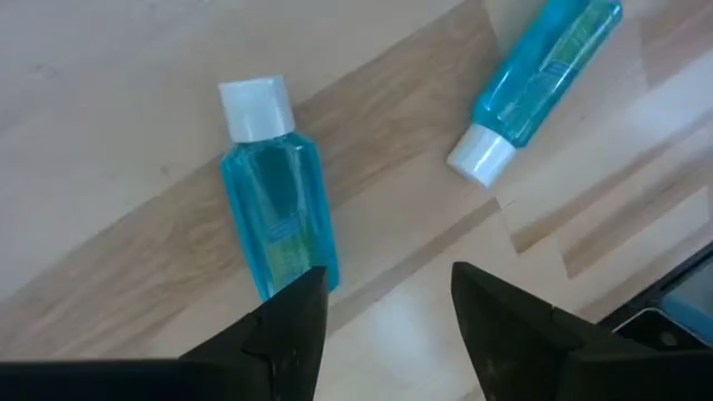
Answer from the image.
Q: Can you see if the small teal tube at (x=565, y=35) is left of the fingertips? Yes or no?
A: no
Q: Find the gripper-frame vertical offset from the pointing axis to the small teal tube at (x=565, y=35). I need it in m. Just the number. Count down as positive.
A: -0.070
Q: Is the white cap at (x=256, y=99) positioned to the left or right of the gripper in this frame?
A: left
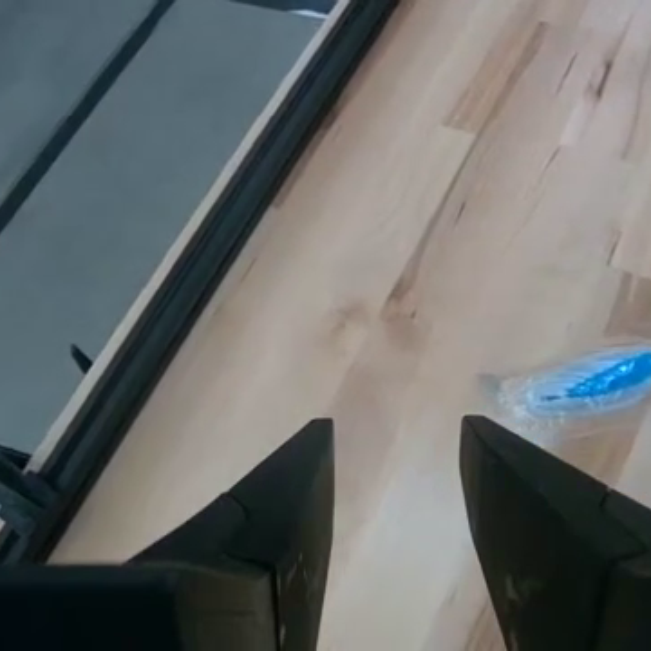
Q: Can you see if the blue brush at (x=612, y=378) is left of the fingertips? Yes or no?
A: no
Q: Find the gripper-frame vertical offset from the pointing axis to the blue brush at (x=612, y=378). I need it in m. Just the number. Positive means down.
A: -0.002
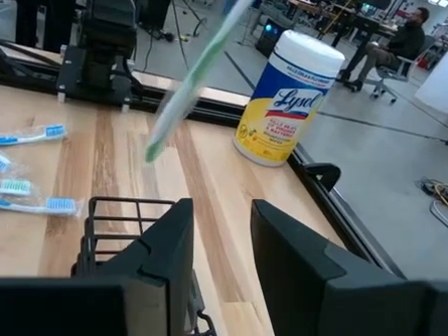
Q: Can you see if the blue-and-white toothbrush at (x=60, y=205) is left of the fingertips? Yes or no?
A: yes
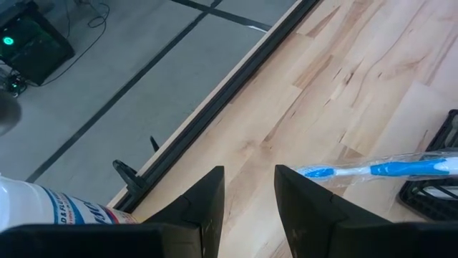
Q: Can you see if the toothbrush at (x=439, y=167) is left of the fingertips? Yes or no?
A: no
